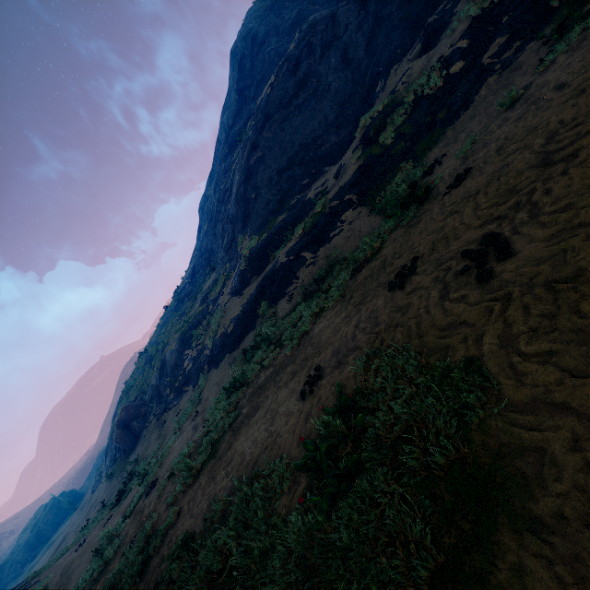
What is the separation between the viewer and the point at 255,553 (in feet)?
10.6

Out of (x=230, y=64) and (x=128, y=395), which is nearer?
(x=128, y=395)

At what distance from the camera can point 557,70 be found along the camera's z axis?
6113 millimetres

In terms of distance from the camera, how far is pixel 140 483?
1334cm

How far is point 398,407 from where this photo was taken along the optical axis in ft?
10.0

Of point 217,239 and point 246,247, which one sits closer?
point 246,247

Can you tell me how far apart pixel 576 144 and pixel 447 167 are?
4387 mm

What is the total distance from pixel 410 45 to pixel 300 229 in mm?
10172

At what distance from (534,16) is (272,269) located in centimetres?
1200

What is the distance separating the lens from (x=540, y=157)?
434 cm

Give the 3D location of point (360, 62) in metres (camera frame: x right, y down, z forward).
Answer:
(3.77, -13.32, 16.88)

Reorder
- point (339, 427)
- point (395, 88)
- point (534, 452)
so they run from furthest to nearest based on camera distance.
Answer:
point (395, 88)
point (339, 427)
point (534, 452)

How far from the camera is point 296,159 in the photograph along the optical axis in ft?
60.8

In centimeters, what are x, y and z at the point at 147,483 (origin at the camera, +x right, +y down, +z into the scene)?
(-594, 762, 1192)

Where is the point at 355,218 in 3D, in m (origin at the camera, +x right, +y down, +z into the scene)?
(2.32, -2.92, 11.33)

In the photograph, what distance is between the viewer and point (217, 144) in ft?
134

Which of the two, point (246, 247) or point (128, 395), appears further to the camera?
point (128, 395)

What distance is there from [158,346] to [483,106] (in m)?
33.2

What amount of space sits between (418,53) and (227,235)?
1650cm

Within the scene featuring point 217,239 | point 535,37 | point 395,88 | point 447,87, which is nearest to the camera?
point 535,37

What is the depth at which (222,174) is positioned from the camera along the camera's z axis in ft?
109

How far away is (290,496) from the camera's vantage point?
145 inches

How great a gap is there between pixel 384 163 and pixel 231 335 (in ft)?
36.1
